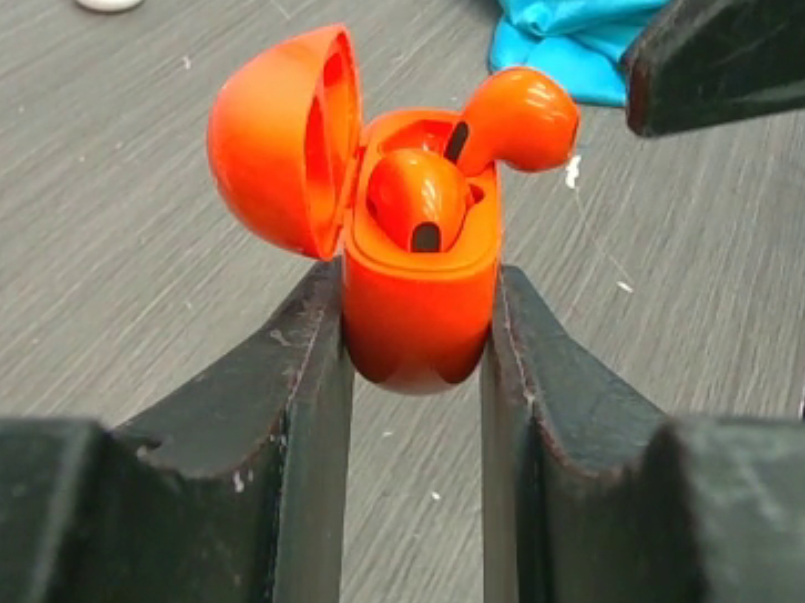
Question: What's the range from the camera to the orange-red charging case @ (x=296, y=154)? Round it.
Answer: About 10 cm.

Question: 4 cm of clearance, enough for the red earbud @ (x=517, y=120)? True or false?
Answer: True.

